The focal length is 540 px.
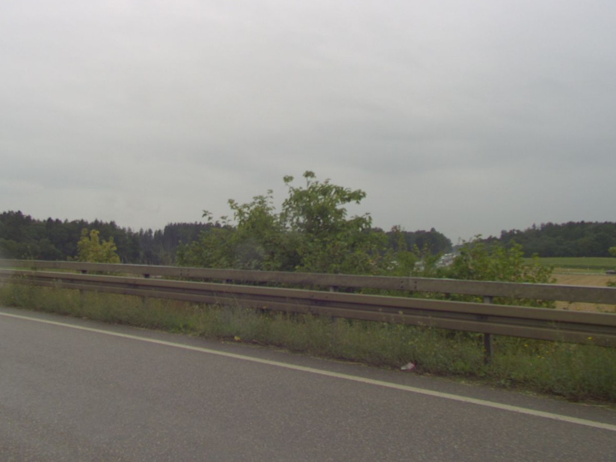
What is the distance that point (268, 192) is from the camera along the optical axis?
41.9ft

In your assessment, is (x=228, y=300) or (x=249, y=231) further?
(x=249, y=231)

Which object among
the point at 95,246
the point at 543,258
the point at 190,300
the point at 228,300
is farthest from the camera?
the point at 95,246

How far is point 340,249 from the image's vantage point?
10688mm

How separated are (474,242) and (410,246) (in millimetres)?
1316

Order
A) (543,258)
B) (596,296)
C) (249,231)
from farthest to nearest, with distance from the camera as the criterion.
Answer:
1. (249,231)
2. (543,258)
3. (596,296)

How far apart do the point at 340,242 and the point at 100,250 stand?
1207cm

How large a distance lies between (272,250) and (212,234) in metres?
1.97

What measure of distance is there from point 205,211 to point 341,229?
3.15 m

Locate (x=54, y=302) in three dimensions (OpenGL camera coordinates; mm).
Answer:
(-4849, -1347, -9993)

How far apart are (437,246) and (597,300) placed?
14.0 ft

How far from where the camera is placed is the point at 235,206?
42.6 ft

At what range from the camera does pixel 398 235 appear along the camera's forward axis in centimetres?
1008

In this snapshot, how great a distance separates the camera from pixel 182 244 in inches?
542

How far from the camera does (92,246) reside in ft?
64.3

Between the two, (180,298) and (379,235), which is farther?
(379,235)

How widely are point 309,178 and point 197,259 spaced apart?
326 centimetres

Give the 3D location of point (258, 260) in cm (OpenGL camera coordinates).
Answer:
(-122, -69, -1330)

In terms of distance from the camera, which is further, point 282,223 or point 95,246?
point 95,246

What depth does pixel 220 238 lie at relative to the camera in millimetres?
12504

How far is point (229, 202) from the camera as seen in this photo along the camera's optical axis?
1311cm

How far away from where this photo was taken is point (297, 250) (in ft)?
38.3

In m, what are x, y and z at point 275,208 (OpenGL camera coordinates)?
(-0.79, 0.52, -12.86)
